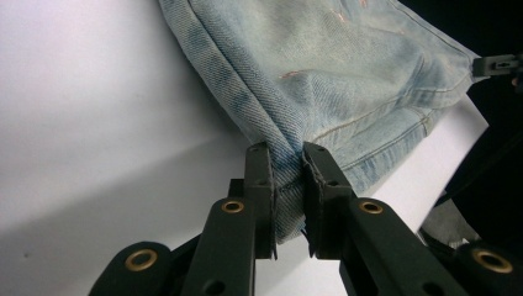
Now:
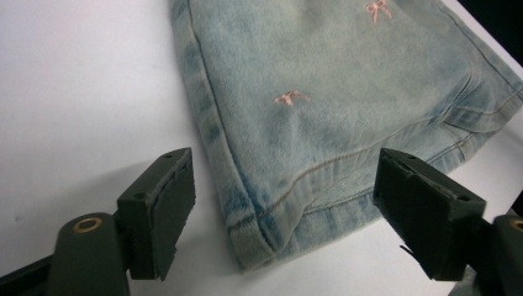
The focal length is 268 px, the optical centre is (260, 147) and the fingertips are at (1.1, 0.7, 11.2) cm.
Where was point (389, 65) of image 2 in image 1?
[358, 59]
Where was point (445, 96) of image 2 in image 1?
[409, 77]
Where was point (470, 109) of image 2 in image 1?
[425, 89]
